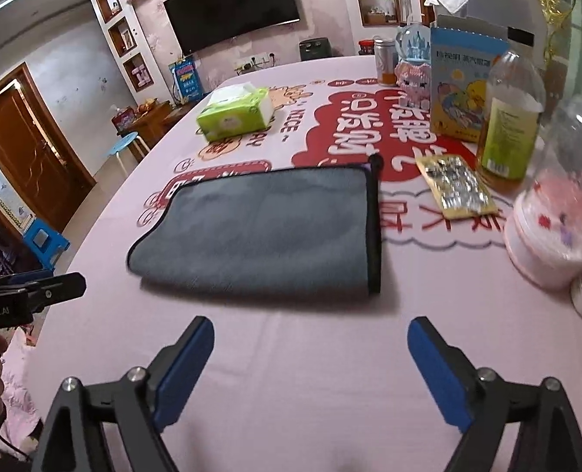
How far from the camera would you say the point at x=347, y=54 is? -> About 169cm.
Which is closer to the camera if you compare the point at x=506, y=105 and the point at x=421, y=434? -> The point at x=421, y=434.
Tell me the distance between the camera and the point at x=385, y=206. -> About 28cm.
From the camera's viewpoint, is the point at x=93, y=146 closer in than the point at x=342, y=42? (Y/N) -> N.
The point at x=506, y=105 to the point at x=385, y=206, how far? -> About 18cm.
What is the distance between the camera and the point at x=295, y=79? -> About 66cm.
